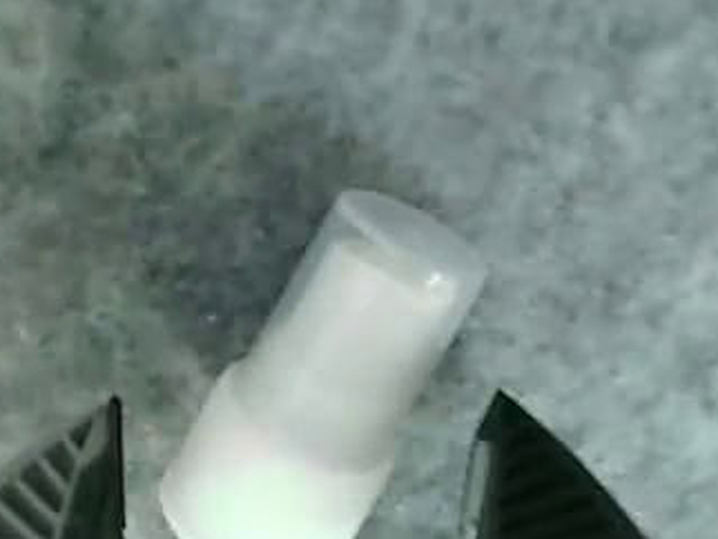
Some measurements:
Guess how far the spot at pixel (556, 402) is from the lens. I need it in cm. -> Looks like 13.4 cm.
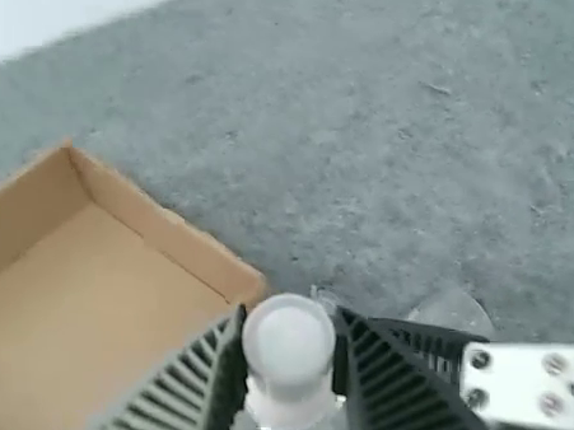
Guess how far the spot at pixel (126, 102) is from the lens. I need it in cm. -> Looks like 47.7 cm.
